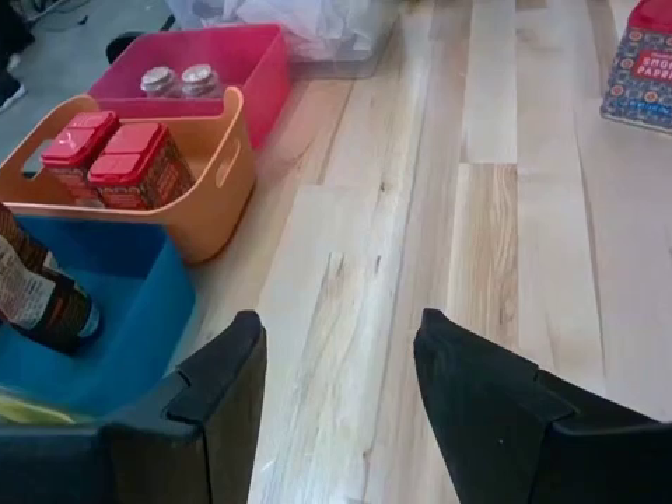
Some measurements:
How far away from the viewer does the dark-tan packet at 21,286 sit? Round it. Write numbers in words.
twenty-eight centimetres
Give me the depth of the point at 473,307. Round it. Write numbers in words.
thirty centimetres
Distance between the dark-tan packet at 21,286 and the point at 431,168 please
Round it. Write numbers in words.
thirty-two centimetres
Guess how far the point at 482,27 is from the lens. Round it. Write numbers in words.
fifty-one centimetres
Verify: the point at 4,34 has smaller depth from the camera than the point at 630,101.
no
